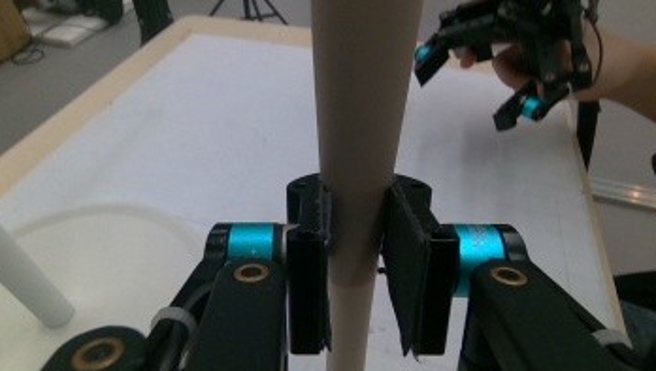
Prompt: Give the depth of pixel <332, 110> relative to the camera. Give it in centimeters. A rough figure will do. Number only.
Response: 8

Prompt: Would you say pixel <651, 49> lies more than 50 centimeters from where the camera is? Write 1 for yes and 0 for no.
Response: 0

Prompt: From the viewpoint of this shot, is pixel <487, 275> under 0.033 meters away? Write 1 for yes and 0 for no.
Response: 0

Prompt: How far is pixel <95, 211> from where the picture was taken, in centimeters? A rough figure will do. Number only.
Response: 33

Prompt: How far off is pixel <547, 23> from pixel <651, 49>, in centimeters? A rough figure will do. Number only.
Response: 13

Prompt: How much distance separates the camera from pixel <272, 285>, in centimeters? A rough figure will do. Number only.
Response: 7

